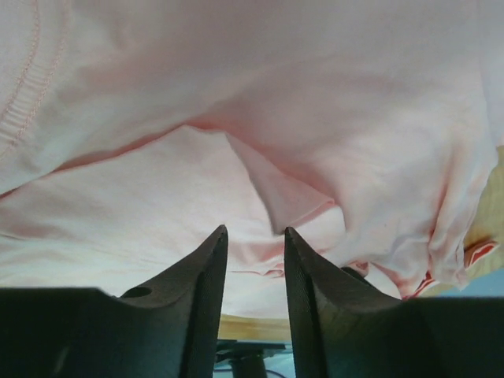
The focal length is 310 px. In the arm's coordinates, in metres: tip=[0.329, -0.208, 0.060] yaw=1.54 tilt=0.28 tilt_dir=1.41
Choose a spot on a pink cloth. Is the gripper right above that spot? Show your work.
Pink cloth: at (161, 121)
Going straight down, the gripper lands at: (233, 164)
Error right in the picture ≈ -0.032 m
Error up in the picture ≈ 0.037 m
Picture right, in the arm's axes = (cos(yaw), sin(yaw)) = (cos(1.54), sin(1.54)) = (0.031, 1.000)
Picture up, in the arm's axes = (-sin(yaw), cos(yaw)) = (-1.000, 0.031)
Move = error right × picture right + error up × picture up = -0.032 × (0.031, 1.000) + 0.037 × (-1.000, 0.031) = (-0.038, -0.031) m
Goal = tip + move = (0.329, -0.208) + (-0.038, -0.031) = (0.291, -0.239) m
Distance to move = √((-0.038)² + (-0.031)²) = 0.049 m
Lined up (within 0.02 m)? 0.049 ≥ 0.02, so no
